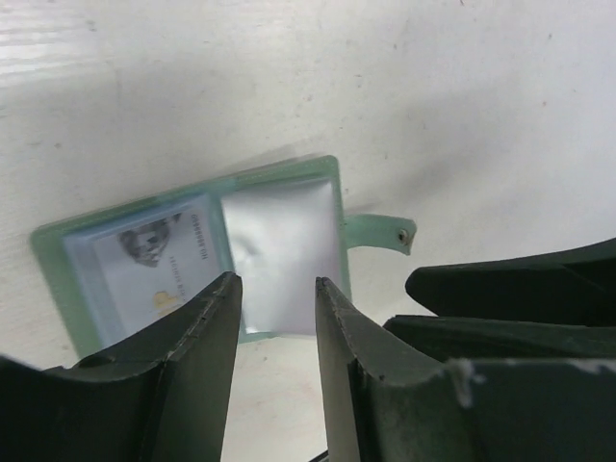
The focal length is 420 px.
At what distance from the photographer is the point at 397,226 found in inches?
12.00

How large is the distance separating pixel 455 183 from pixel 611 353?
22.9cm

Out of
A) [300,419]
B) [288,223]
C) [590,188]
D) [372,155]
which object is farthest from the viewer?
[590,188]

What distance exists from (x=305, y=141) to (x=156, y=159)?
0.286 ft

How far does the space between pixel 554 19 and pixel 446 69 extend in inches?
5.07

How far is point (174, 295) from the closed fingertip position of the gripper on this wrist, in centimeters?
10.0

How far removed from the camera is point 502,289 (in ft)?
0.567

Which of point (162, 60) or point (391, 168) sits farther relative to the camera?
point (391, 168)

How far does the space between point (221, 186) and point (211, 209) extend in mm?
14

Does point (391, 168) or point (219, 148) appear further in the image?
point (391, 168)

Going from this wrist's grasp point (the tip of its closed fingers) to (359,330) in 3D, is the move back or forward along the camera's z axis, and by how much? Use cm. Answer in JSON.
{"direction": "back", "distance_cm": 5.6}

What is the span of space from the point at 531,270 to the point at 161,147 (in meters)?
0.174

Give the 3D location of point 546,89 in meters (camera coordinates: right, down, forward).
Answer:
(0.202, -0.121, 0.361)

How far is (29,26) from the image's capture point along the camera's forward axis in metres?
0.162

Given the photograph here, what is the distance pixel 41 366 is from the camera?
0.649 feet

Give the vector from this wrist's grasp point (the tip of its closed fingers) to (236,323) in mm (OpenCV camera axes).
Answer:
(-13, 13, -9)

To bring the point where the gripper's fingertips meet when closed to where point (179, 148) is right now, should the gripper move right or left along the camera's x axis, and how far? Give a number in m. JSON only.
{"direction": "left", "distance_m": 0.053}

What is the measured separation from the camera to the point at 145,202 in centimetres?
20.6

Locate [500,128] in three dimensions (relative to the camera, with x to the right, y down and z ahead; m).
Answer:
(0.154, -0.082, 0.342)

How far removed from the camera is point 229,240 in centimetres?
23.5

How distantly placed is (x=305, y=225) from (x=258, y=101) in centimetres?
7.5

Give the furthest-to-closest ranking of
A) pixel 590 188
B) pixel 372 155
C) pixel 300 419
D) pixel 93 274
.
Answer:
1. pixel 590 188
2. pixel 300 419
3. pixel 372 155
4. pixel 93 274

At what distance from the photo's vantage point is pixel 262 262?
0.246 m

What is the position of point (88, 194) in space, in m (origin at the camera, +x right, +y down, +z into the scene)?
(-0.103, -0.017, 0.190)

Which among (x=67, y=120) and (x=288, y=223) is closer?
(x=67, y=120)

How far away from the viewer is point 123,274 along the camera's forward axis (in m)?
0.208

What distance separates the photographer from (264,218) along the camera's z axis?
23.9 centimetres
